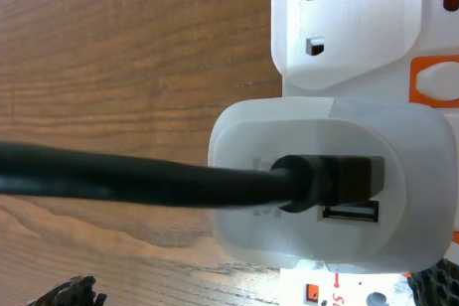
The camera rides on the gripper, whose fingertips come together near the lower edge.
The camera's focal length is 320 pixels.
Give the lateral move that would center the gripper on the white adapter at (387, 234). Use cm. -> Right 3.5 centimetres.
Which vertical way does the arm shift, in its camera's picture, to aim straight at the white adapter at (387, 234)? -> Up.
